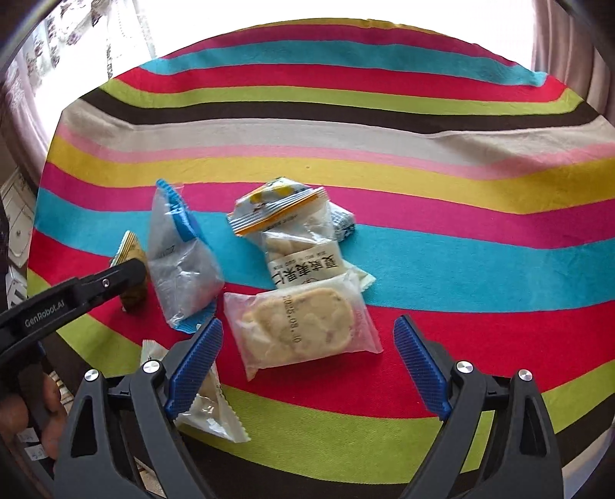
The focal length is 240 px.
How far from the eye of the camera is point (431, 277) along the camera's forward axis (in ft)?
0.487

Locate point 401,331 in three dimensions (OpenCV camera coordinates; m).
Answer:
(0.044, 0.036, 0.102)

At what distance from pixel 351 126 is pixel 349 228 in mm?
176

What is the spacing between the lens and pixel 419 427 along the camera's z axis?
9.6 centimetres

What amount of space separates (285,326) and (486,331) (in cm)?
13.3

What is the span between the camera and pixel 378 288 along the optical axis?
14.9 cm

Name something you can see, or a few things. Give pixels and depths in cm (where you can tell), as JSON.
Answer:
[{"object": "orange-striped nut packet", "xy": [292, 230], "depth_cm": 15.0}, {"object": "pale cake", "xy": [300, 330], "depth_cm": 11.5}, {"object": "white packet", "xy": [208, 403]}]

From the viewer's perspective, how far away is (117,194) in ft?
0.808

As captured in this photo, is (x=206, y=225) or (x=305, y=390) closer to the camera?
(x=305, y=390)

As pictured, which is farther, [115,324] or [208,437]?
[115,324]

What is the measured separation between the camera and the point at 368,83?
29.3 centimetres

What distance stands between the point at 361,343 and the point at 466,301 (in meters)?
0.084

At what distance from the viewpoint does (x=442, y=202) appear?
0.187 meters

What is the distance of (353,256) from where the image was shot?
0.538ft

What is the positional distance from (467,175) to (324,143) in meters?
0.168

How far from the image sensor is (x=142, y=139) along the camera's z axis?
0.929 feet

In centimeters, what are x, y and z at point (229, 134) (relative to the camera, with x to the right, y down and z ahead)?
(-10.4, -16.1, 27.1)
